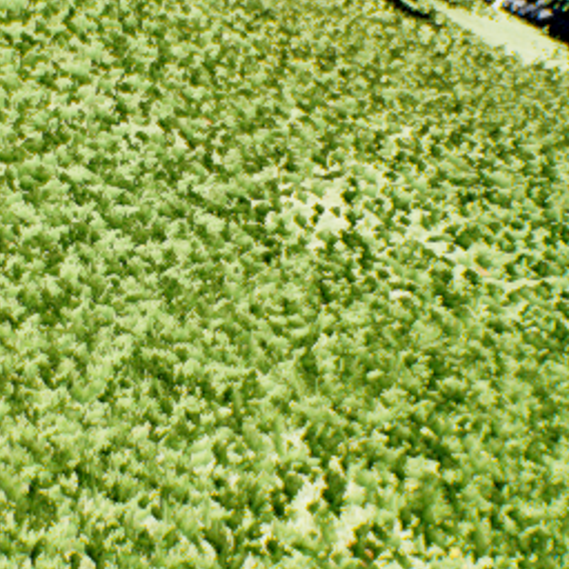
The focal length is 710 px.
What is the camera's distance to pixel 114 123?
14.8 feet

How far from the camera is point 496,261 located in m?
5.64

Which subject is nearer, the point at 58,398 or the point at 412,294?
the point at 58,398

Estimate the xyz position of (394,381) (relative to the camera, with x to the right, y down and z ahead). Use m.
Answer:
(0.51, 0.47, 3.92)

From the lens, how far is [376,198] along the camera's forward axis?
18.0ft

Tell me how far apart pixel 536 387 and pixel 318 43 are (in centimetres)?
452

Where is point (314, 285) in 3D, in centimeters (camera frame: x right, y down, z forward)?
(13, -1, 414)

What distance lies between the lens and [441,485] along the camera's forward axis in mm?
3609

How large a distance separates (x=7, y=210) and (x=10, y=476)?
1434 millimetres

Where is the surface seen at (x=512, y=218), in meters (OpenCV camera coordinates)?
(1.78, -0.58, 6.40)

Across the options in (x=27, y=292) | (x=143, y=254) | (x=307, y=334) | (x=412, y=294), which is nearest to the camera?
(x=27, y=292)

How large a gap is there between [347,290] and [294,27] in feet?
14.2

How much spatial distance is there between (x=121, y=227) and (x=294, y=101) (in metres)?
2.92

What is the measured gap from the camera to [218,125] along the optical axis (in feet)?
17.0

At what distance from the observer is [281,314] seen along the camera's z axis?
3937 millimetres

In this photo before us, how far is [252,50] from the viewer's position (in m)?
6.54

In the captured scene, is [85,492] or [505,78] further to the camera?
[505,78]

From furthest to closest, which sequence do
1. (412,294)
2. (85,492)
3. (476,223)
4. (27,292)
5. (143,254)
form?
(476,223) > (412,294) > (143,254) > (27,292) > (85,492)

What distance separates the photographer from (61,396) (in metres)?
2.72

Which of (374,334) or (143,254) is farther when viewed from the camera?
(374,334)

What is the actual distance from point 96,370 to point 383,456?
1367 mm

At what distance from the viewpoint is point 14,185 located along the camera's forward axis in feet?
11.3

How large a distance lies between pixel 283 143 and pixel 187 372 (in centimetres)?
273
